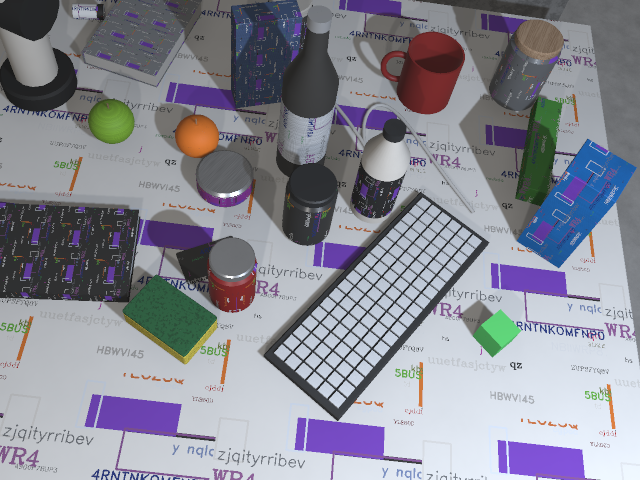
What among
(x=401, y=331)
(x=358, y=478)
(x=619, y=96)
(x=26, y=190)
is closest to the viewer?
(x=358, y=478)

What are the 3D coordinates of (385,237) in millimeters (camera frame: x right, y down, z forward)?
(96, -4, 1057)

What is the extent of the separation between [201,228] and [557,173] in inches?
22.81

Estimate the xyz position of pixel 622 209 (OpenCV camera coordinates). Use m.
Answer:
(0.941, -0.095, 2.236)

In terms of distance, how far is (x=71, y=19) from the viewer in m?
1.224

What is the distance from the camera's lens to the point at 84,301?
3.206 ft

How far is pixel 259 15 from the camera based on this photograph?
3.353ft

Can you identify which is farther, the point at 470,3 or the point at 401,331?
the point at 470,3

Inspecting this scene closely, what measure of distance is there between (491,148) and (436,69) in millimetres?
170

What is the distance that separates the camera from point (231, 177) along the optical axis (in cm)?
105.9

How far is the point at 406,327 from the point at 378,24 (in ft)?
1.941

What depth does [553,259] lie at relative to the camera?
1074 mm

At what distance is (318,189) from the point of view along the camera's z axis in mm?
964

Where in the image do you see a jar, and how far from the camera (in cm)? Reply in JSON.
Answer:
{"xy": [309, 204], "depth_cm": 95.7}

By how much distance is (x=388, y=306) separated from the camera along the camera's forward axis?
3.288 ft

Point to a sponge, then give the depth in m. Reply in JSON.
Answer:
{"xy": [170, 319], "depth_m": 0.939}

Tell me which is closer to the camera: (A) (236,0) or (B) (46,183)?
(B) (46,183)

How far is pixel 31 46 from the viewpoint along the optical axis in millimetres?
1035

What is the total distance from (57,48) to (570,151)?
2.846ft
